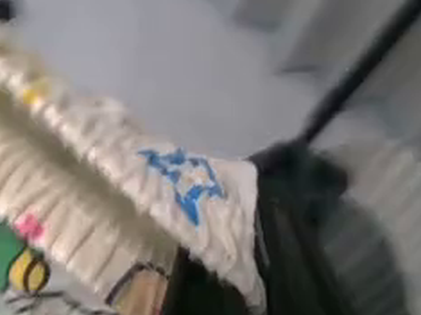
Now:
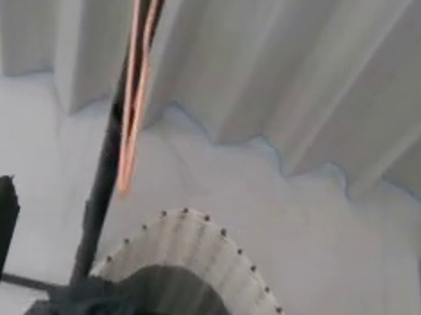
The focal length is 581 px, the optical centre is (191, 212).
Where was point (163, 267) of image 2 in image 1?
[349, 203]
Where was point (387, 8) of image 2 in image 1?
out of view
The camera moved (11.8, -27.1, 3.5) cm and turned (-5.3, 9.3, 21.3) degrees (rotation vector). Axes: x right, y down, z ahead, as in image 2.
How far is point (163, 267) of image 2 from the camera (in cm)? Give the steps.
Match in image 1: (349, 203)
Lens distortion: small
Without the rotation = (349, 203) rotated by (5.3, -9.3, -21.3) degrees = (231, 112)
Parallax in y = 112 − 267 = -155 px
Pixels from centre = 112 − 212 = -100 px
Depth = (focal length × move down − pixels from centre × move ahead) / parallax = (581 × (-27.1) − (-100) × 3.5) / (-155) = (-15745.1 − (-350)) / (-155) = -15395.1 / (-155) = 99.3 cm
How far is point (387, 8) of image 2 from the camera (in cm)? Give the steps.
Match in image 1: out of view, so can't triangulate
Depth by eye ≈ 106.0 cm
